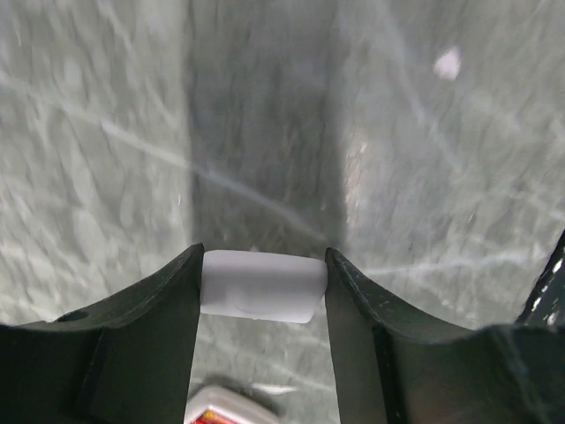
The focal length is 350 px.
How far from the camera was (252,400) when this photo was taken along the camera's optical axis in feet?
0.645

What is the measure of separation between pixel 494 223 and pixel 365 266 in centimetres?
5.8

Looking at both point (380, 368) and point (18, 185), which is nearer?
point (380, 368)

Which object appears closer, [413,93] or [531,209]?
[413,93]

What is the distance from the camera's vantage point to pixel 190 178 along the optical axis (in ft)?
0.456

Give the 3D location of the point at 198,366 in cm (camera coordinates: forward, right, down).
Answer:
(18.5, -4.5, 8.2)

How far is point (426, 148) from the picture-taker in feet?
0.439

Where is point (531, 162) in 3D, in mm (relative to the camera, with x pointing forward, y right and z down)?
(137, 100, -20)

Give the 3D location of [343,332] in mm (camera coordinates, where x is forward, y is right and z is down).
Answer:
(118, 21, 40)

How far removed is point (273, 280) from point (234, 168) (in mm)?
46

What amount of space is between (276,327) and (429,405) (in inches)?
4.82

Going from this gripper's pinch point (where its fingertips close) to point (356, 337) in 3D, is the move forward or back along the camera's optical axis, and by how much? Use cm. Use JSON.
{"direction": "back", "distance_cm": 5.1}

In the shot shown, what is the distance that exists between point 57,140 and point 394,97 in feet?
0.421

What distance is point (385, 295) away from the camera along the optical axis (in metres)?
0.096

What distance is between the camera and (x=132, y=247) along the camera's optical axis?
153 millimetres

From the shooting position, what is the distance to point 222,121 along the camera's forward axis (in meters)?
0.129

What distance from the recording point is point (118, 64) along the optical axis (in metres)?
0.121

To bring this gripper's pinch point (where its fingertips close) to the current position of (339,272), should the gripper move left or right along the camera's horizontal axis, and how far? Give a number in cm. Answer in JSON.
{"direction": "right", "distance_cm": 2.7}

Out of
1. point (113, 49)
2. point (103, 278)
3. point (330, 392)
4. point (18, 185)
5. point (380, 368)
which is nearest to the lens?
point (380, 368)

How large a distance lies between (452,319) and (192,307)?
12.7 cm

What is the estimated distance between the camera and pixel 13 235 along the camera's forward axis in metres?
0.150

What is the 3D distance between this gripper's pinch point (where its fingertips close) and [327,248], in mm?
26

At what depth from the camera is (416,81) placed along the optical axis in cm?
12.3

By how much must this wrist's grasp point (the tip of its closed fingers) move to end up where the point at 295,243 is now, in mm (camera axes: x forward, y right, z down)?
(3, 12, -5)

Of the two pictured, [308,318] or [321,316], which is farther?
[321,316]

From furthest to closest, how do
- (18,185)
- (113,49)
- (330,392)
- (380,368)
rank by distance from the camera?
(330,392) > (18,185) > (113,49) > (380,368)
